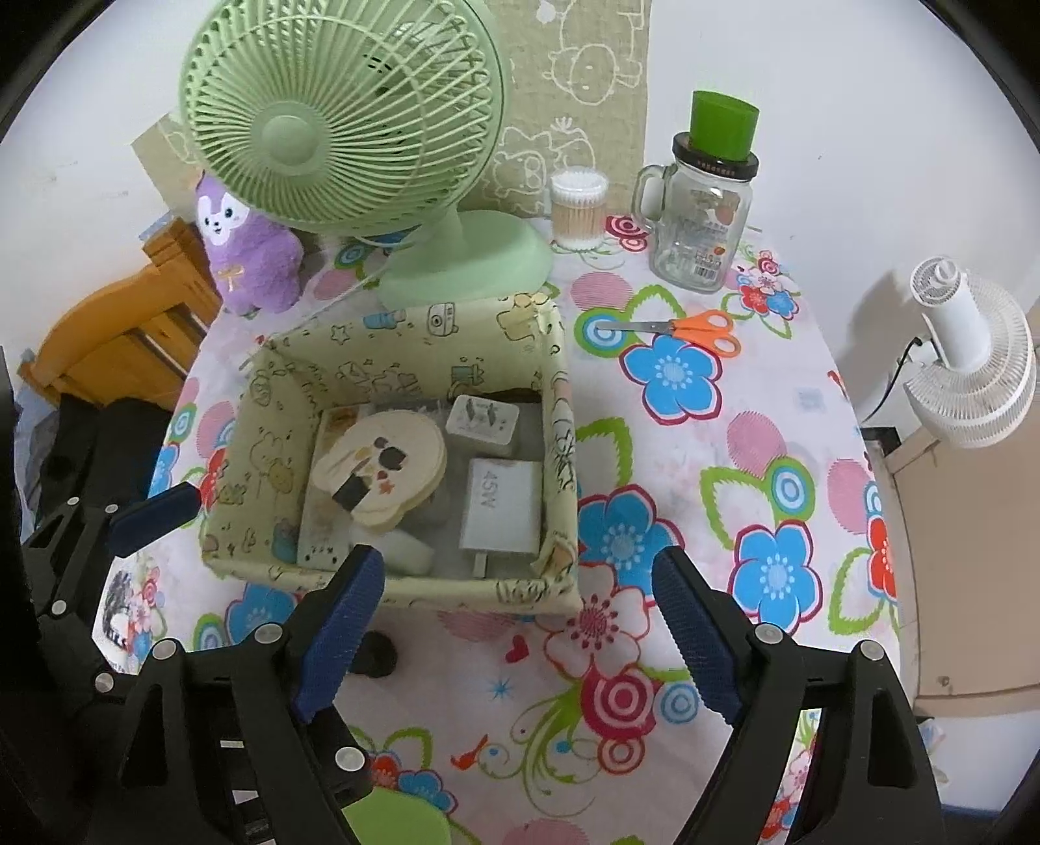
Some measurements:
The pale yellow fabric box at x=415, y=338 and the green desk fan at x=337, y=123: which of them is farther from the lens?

The pale yellow fabric box lies farther out.

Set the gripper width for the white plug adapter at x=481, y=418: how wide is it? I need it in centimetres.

Looks like 4.1 centimetres.

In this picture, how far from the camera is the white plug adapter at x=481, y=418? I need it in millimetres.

232 millimetres.

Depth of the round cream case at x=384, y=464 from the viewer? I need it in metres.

The round cream case at x=384, y=464 sits about 0.216 metres away.

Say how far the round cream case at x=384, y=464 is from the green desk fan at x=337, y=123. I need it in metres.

They're about 0.187 metres apart.

